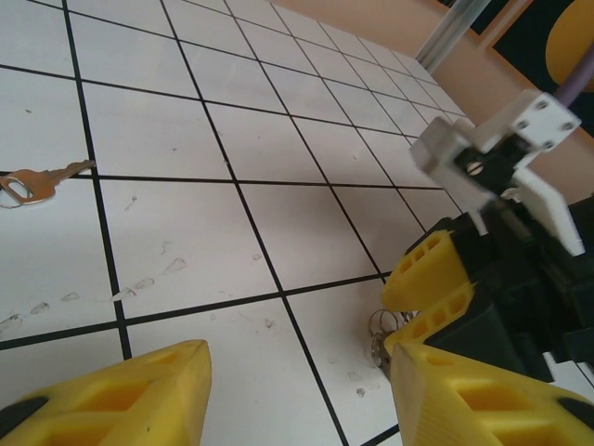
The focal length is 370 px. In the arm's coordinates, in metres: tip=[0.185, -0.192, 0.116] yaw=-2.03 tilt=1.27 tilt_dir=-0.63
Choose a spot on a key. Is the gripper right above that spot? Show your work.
Key: pixel (40, 185)
Spot straight below the gripper: below the picture
Error right in the picture ≈ -0.109 m
Error up in the picture ≈ 0.120 m
Picture right, in the arm's axes = (cos(yaw), sin(yaw)) = (cos(-2.03), sin(-2.03)) = (-0.443, -0.896)
Picture up, in the arm's axes = (-sin(yaw), cos(yaw)) = (0.896, -0.443)
Move = error right × picture right + error up × picture up = -0.109 × (-0.443, -0.896) + 0.120 × (0.896, -0.443) = (0.156, 0.045) m
Goal = tip + move = (0.185, -0.192) + (0.156, 0.045) = (0.341, -0.147) m
Distance to move = √(0.156² + 0.045²) = 0.162 m
Lined up (within 0.02 m)? 0.162 ≥ 0.02, so no
